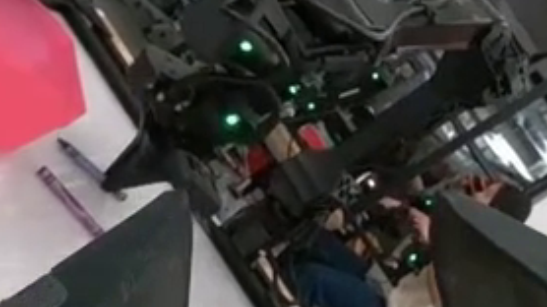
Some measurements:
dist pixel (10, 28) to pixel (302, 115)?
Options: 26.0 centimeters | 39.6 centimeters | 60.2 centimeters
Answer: 26.0 centimeters
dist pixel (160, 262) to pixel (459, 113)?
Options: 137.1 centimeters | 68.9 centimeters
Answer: 68.9 centimeters
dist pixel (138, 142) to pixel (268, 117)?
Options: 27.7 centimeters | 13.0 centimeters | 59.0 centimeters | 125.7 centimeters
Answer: 13.0 centimeters
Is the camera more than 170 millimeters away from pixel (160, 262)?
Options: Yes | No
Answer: No
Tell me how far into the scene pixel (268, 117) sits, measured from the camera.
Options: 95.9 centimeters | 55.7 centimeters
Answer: 55.7 centimeters
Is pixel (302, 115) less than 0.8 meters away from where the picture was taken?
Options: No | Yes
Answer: Yes
